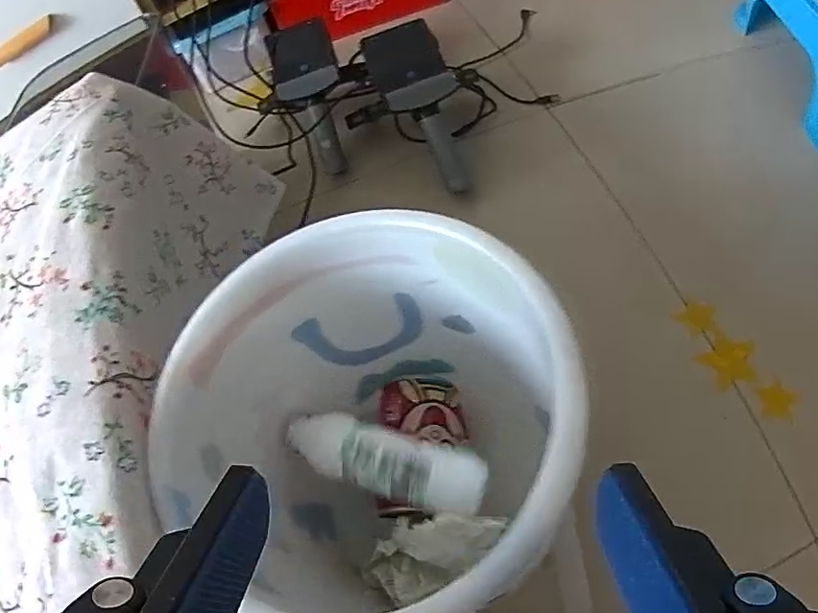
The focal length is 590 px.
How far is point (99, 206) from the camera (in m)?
0.320
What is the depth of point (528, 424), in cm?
37.0
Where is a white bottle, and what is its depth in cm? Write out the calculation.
Pixel: (393, 459)
Edge pixels: (286, 435), (486, 491)
Size in the image = √((486 − 286)² + (491 − 435)²) = 208 px
True size ≈ 11.5 cm
Distance from the camera = focal length × true size ÷ size in the image = 590 × 11.5 ÷ 208 = 32.6 cm
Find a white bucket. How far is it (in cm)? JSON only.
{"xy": [556, 340], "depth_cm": 21.8}
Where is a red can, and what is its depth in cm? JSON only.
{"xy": [426, 407], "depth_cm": 36.9}
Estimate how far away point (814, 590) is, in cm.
39.5
